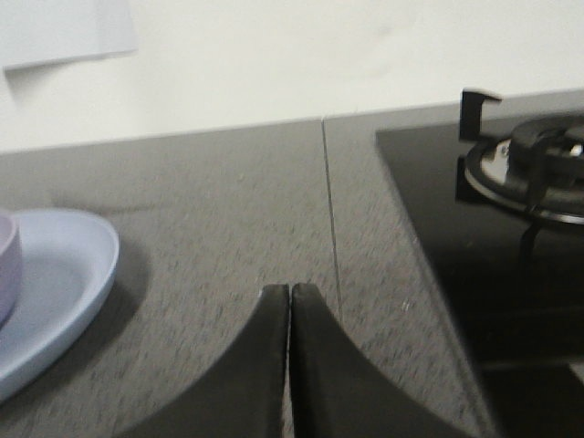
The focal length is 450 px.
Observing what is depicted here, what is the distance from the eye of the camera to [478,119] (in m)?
0.44

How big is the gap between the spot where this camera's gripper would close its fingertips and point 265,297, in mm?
16

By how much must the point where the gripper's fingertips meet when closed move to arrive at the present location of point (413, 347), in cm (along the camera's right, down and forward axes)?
(6.0, 4.0, 10.2)

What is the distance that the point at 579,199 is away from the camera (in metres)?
0.32

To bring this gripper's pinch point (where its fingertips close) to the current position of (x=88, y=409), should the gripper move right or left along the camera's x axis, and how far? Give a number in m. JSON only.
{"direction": "left", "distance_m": 0.094}

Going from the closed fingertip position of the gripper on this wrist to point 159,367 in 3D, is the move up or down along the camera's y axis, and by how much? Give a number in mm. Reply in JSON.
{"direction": "down", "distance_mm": 52}

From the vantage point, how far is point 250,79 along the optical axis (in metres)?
0.63

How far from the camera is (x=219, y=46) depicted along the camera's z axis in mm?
616

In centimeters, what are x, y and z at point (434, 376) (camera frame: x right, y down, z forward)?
(6.6, 7.9, 20.7)

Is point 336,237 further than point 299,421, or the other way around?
point 336,237

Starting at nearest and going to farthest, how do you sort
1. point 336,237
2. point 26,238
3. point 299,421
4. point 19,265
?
point 299,421 → point 19,265 → point 336,237 → point 26,238

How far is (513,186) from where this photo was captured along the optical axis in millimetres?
354

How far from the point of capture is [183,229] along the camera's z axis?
36.6 cm

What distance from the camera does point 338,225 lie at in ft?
1.12

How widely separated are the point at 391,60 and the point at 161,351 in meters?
0.51

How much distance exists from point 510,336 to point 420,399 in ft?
0.20

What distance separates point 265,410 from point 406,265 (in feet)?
0.77

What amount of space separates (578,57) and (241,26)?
1.459 ft

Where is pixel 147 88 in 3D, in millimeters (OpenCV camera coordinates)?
(-208, -168, 653)

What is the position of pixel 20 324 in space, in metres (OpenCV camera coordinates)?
(-0.156, 0.069, 0.261)

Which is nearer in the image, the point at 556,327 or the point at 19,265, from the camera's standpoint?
the point at 556,327

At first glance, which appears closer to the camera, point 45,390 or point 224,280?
point 45,390

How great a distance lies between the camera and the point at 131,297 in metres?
0.29

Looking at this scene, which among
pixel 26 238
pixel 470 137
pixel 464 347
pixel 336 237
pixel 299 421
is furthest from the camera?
pixel 470 137

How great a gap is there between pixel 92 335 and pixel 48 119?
1.755ft

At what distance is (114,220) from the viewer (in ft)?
1.31

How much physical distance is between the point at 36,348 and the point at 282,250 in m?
0.16
